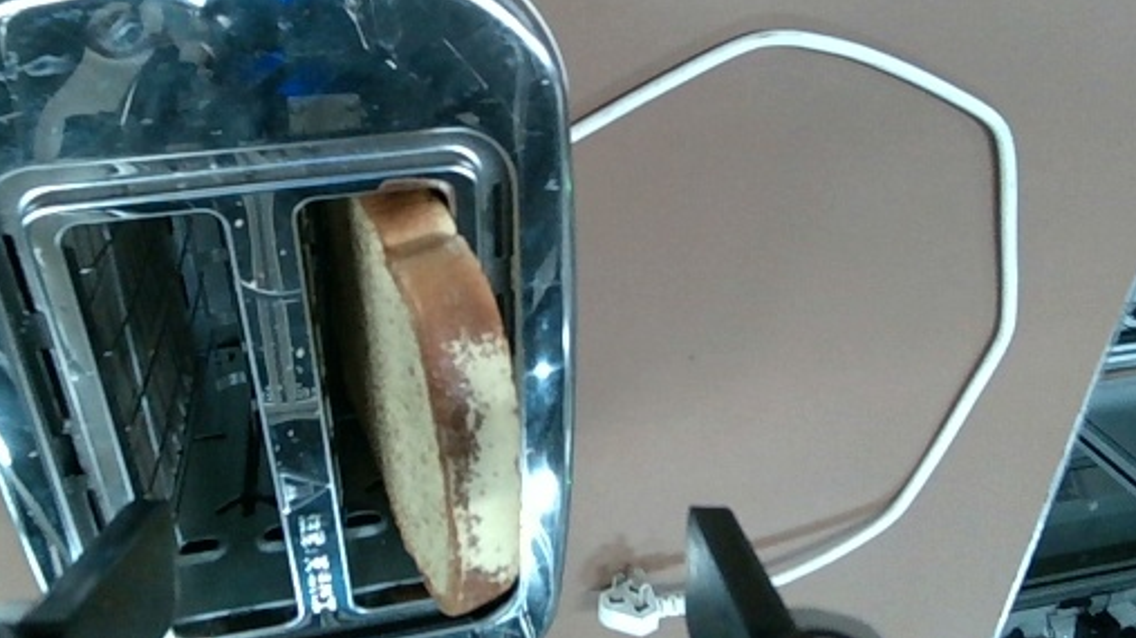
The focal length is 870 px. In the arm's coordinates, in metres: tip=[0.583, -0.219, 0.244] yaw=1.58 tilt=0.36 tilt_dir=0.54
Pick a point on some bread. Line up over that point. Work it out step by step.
Bread: at (429, 361)
Spot straight below the gripper: (421, 436)
Gap right in the picture ≈ 0.002 m
Gap up in the picture ≈ 0.018 m
Picture right, in the arm's axes = (cos(yaw), sin(yaw)) = (cos(1.58), sin(1.58)) = (-0.009, 1.000)
Picture up, in the arm's axes = (-sin(yaw), cos(yaw)) = (-1.000, -0.009)
Move = gap right · picture right + gap up · picture up = 0.002 · (-0.009, 1.000) + 0.018 · (-1.000, -0.009) = (-0.018, 0.002) m
Goal = tip + move = (0.583, -0.219) + (-0.018, 0.002) = (0.565, -0.217) m
Distance to move = √((-0.018)² + 0.002²) = 0.018 m
Lined up to begin with (within 0.02 m)? 0.018 < 0.02, so yes
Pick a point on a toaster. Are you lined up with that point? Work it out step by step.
Toaster: at (140, 110)
Spot straight below the gripper: (421, 436)
Gap right in the picture ≈ -0.052 m
Gap up in the picture ≈ 0.066 m
Picture right, in the arm's axes = (cos(yaw), sin(yaw)) = (cos(1.58), sin(1.58)) = (-0.009, 1.000)
Picture up, in the arm's axes = (-sin(yaw), cos(yaw)) = (-1.000, -0.009)
Move = gap right · picture right + gap up · picture up = -0.052 · (-0.009, 1.000) + 0.066 · (-1.000, -0.009) = (-0.066, -0.053) m
Goal = tip + move = (0.583, -0.219) + (-0.066, -0.053) = (0.517, -0.272) m
Distance to move = √((-0.066)² + (-0.053)²) = 0.085 m
Lined up (within 0.02 m)? 0.085 ≥ 0.02, so no
